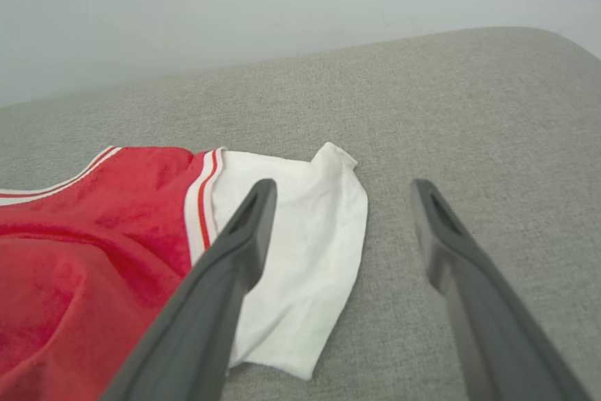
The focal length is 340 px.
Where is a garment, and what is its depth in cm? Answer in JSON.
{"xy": [295, 301], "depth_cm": 17.9}
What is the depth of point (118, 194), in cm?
22.4
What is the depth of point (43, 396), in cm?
11.7
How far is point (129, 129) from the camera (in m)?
0.302
